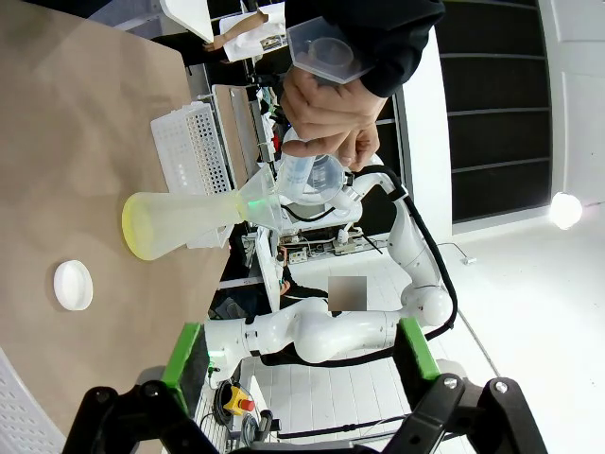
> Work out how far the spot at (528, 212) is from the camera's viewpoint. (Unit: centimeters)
485
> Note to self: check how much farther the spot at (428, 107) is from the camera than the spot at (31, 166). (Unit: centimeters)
388
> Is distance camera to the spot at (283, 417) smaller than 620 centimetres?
yes
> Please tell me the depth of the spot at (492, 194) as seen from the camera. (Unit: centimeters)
479
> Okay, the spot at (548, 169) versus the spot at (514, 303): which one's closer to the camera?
spot at (514, 303)
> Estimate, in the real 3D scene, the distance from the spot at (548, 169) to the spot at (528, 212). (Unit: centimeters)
83
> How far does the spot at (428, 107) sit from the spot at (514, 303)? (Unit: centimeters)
270
